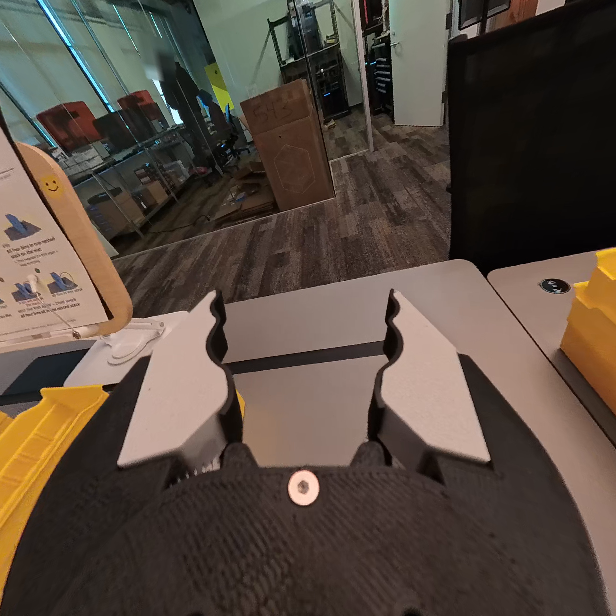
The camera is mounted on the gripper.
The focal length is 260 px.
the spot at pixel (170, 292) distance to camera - 85in
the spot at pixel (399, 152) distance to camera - 120in
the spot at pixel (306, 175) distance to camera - 97in
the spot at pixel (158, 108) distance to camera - 166in
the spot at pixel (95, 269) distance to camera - 13in
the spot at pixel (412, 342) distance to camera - 4in
